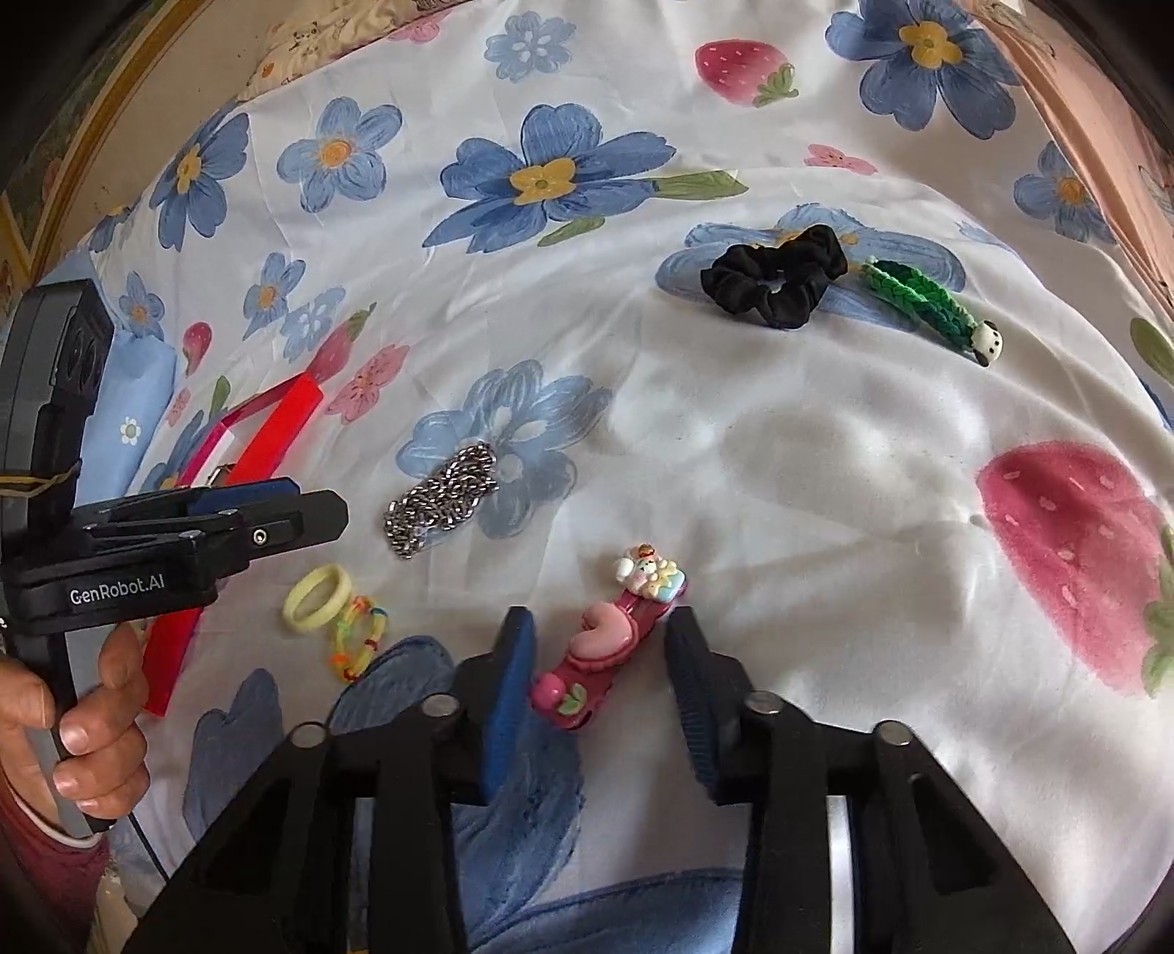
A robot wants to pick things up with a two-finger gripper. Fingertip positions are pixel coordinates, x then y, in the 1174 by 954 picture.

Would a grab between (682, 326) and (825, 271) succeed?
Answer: No

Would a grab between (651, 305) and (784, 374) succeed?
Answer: No

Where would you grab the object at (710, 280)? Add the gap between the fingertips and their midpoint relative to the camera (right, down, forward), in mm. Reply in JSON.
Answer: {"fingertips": [[695, 270], [861, 302]], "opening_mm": 88, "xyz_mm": [84, -105, 185]}

